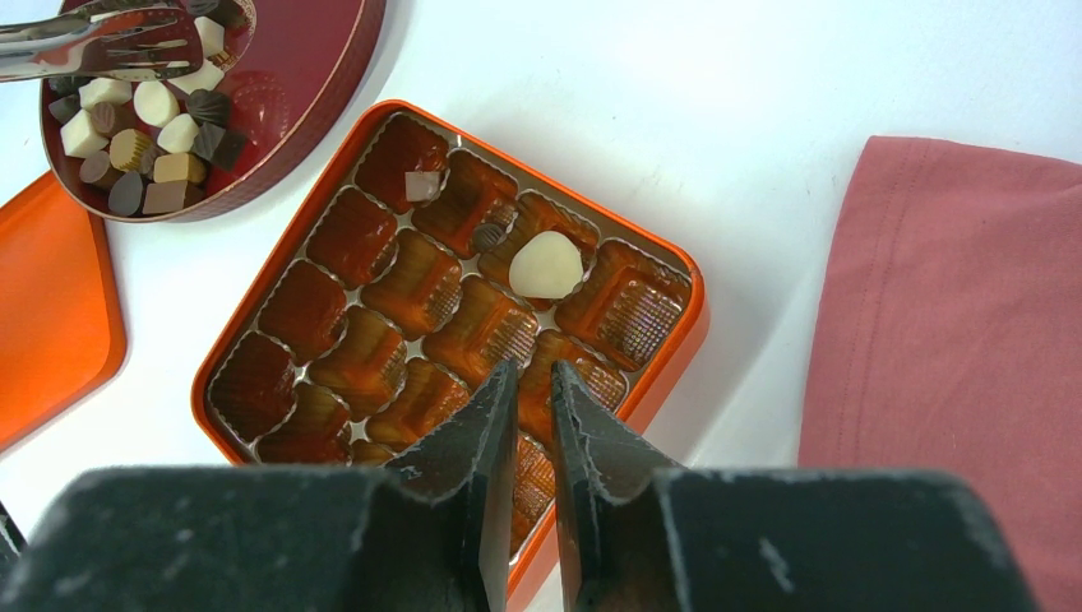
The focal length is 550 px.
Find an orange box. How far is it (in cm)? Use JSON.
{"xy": [426, 292], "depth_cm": 27.8}
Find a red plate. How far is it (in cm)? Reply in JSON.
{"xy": [303, 50], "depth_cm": 36.7}
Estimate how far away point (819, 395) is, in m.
0.229
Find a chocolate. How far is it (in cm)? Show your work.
Location: (208, 102)
Edges: (186, 105), (229, 110)
Size in pixels = √((229 − 186)² + (110 − 105)²) = 43 px
Real size ≈ 2.8 cm
Depth = focal length × real size / size in pixels = 550 × 2.8 / 43 = 35.8 cm
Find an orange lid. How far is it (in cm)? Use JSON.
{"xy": [61, 324], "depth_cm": 38.6}
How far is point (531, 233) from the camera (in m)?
0.253
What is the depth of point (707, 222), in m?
0.261
